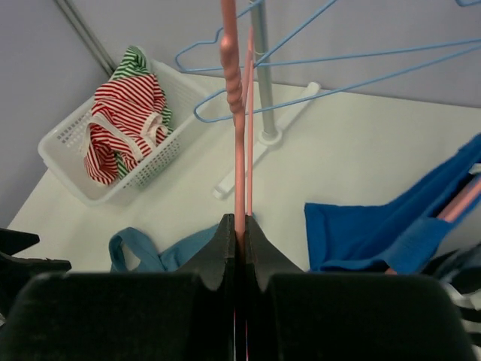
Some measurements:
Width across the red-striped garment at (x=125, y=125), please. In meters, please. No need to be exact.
0.16m.
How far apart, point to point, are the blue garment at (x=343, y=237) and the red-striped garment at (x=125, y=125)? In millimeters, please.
509mm.
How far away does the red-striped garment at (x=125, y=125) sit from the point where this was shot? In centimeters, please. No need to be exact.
64cm.
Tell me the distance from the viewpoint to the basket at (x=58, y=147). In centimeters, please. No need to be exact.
68cm.
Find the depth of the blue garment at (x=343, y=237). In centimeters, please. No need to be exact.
55cm.
